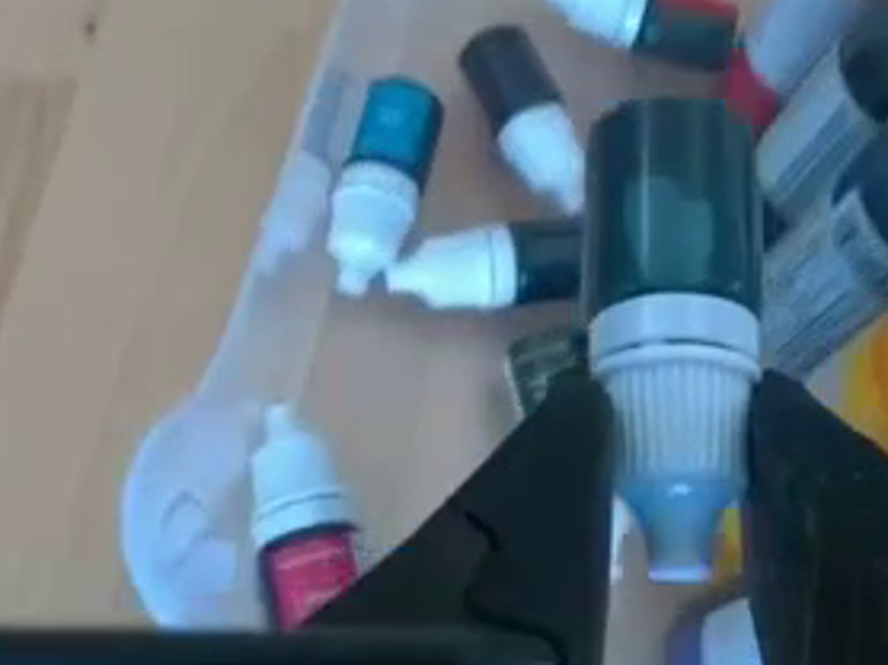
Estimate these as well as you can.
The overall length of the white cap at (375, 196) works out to 1.0 inches.
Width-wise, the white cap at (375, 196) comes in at 0.6 inches.
